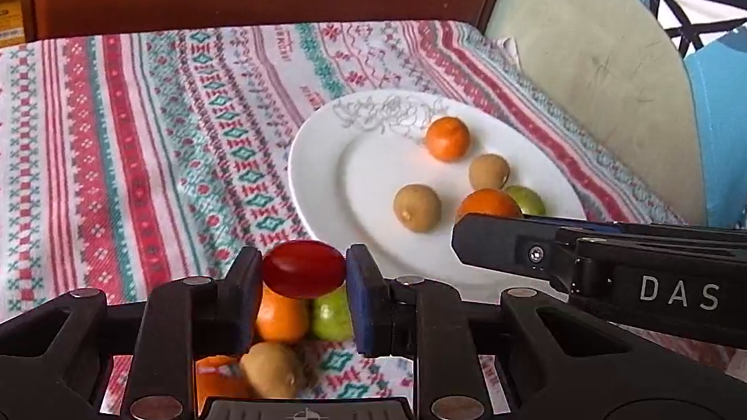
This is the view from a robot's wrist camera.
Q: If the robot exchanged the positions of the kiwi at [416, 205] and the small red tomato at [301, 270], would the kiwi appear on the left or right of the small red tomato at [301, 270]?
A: Left.
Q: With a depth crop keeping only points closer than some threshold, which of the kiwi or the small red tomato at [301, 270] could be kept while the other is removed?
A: The small red tomato.
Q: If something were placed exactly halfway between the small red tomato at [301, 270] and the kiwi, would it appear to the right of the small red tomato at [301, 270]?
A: Yes.
